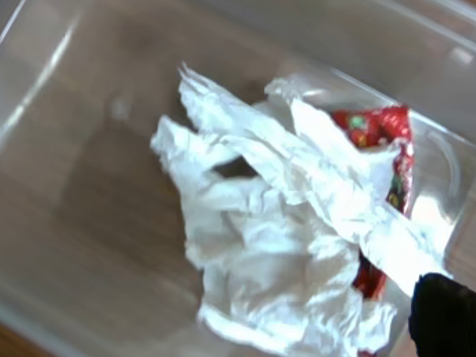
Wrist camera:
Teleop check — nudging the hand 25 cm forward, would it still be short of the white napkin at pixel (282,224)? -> no
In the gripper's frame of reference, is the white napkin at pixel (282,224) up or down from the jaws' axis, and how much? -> 6.2 cm down
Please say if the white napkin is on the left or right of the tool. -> right
